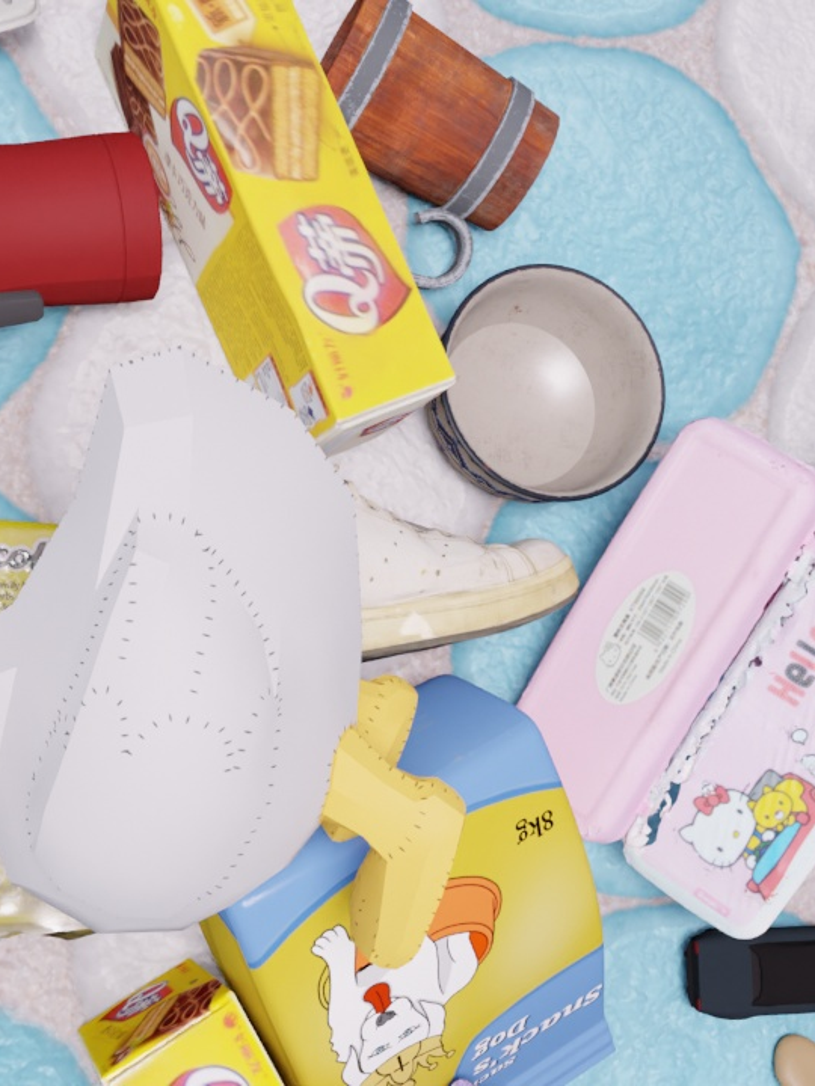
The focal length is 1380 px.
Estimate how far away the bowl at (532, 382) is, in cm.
68.1
